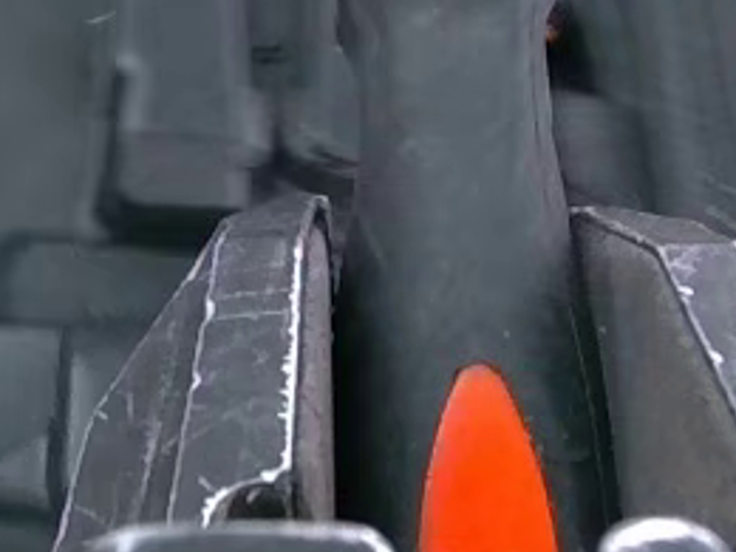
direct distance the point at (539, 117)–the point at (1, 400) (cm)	8.3
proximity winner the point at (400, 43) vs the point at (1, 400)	point at (400, 43)
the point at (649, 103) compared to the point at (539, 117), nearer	point at (539, 117)
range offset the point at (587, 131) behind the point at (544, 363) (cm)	8.5
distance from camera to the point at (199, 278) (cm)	8.1
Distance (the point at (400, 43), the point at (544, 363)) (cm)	3.1
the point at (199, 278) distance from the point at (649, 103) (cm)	10.9
